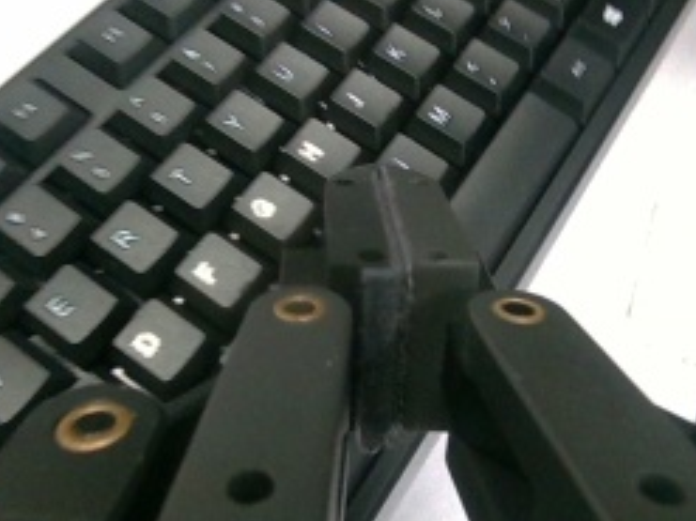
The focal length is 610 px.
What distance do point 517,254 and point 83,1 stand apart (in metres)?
0.15

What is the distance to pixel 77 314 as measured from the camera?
12.1 centimetres

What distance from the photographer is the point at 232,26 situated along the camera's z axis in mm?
157

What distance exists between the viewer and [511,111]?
161 millimetres

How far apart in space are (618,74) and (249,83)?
0.10m

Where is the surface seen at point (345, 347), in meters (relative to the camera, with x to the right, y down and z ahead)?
(0.000, 0.010, 0.071)

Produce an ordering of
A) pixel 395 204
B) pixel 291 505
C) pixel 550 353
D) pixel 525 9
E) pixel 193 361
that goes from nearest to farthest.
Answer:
pixel 291 505
pixel 550 353
pixel 395 204
pixel 193 361
pixel 525 9

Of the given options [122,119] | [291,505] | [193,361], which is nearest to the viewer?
[291,505]

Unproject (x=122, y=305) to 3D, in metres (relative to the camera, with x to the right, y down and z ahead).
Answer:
(-0.046, 0.009, 0.124)

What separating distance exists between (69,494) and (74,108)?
112 mm

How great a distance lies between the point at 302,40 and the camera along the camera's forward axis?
159 mm

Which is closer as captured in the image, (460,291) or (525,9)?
(460,291)

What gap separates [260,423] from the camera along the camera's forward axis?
0.198 ft

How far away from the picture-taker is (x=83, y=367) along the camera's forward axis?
0.392 feet

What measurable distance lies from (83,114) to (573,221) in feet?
0.42

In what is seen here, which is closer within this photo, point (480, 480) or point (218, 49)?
point (480, 480)

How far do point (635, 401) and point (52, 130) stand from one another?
0.428ft

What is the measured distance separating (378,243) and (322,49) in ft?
0.28

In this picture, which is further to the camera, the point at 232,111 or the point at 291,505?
the point at 232,111

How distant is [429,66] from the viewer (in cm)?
15.7

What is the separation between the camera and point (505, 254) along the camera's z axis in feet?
0.47

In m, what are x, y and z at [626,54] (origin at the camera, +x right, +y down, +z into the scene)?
(0.077, -0.057, 0.172)

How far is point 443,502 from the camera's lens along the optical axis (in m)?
0.13
